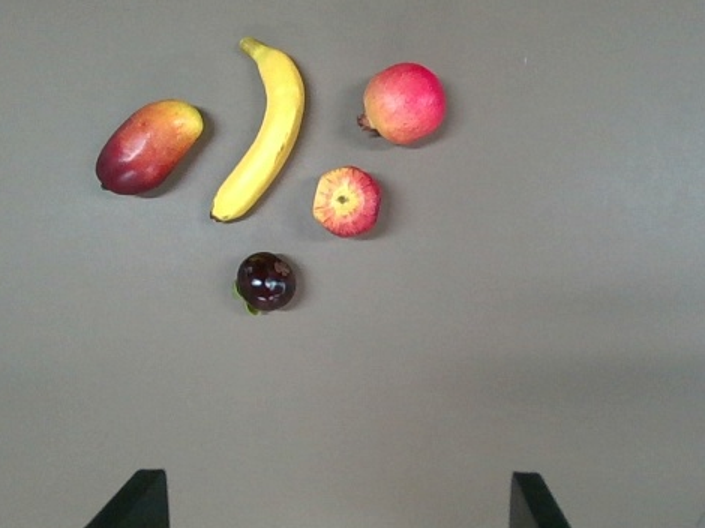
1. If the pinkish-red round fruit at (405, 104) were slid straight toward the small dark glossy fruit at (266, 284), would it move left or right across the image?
Left
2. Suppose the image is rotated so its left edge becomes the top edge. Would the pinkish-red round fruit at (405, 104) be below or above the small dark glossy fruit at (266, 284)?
Below
